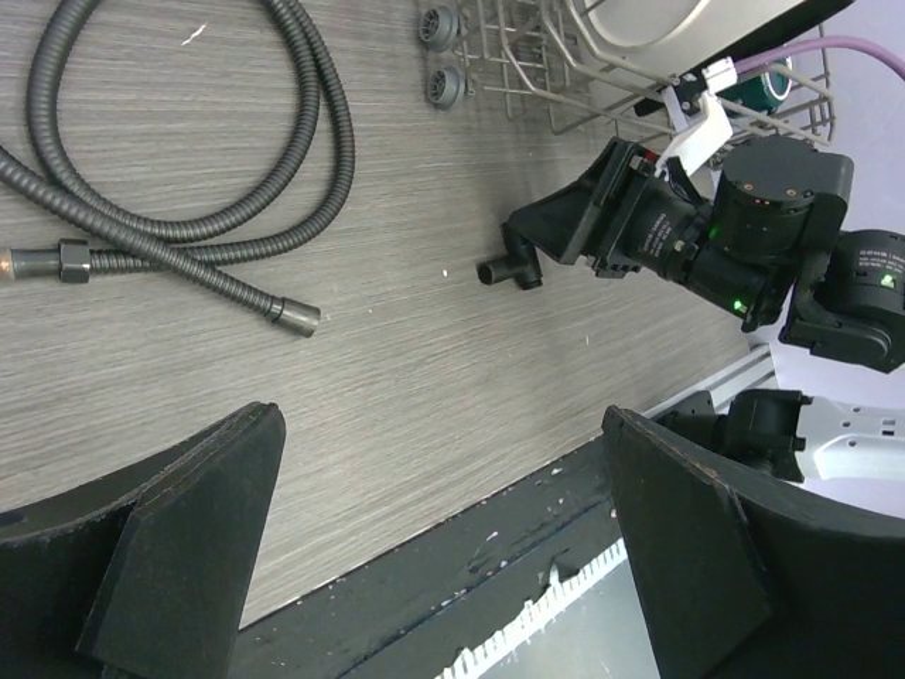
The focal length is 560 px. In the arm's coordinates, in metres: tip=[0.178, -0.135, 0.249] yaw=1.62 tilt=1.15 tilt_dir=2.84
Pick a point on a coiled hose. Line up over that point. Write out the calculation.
Coiled hose: pixel (143, 241)
Going straight down, the gripper lands at: (208, 419)
Gap right in the picture: about -0.046 m
Gap up in the picture: about 0.095 m
Picture right, in the arm's axes = (cos(yaw), sin(yaw)) = (cos(1.62), sin(1.62)) = (-0.049, 0.999)
Picture up, in the arm's axes = (-sin(yaw), cos(yaw)) = (-0.999, -0.049)
Move = gap right * picture right + gap up * picture up = -0.046 * (-0.049, 0.999) + 0.095 * (-0.999, -0.049) = (-0.093, -0.051) m
New position = tip + move = (0.178, -0.135) + (-0.093, -0.051) = (0.085, -0.186) m
Distance to move = sqrt((-0.093)^2 + (-0.051)^2) = 0.106 m
Lined up before moving (within 0.02 m)? 0.106 >= 0.02, so no
